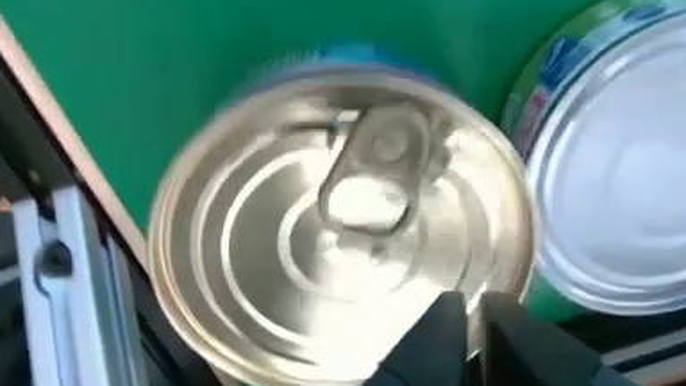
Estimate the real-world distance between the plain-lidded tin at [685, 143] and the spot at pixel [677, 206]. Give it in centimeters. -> Roughly 1.9 cm
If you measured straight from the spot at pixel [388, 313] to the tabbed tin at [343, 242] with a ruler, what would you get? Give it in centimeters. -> Roughly 2.3 cm
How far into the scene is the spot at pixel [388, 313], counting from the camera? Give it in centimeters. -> Roughly 14.5 cm
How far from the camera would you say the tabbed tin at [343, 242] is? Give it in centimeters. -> Roughly 13.8 cm
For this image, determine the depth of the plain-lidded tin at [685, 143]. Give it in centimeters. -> Roughly 13.8 cm
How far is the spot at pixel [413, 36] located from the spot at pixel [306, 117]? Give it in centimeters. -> Roughly 4.5 cm
